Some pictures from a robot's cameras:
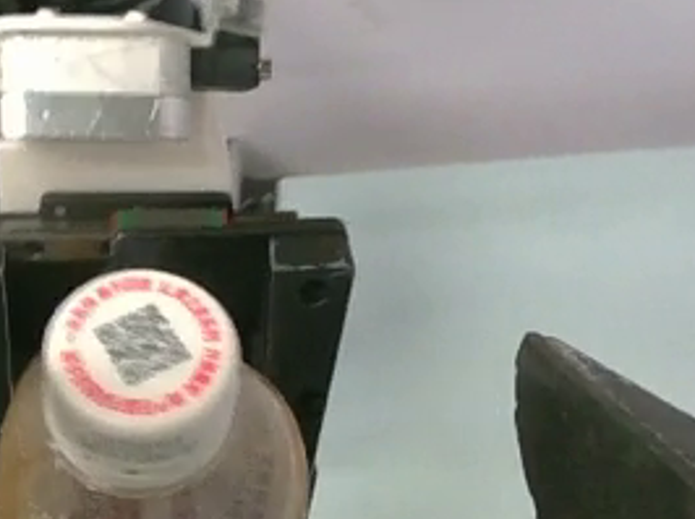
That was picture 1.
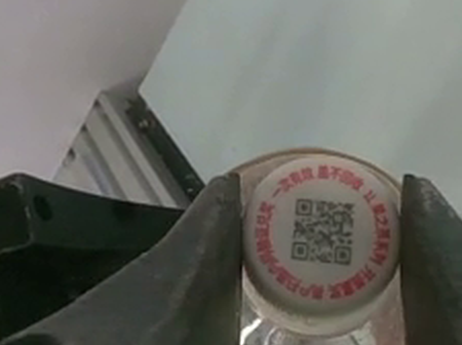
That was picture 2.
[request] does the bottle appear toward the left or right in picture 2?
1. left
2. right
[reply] 2
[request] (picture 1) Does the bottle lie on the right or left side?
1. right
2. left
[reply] 2
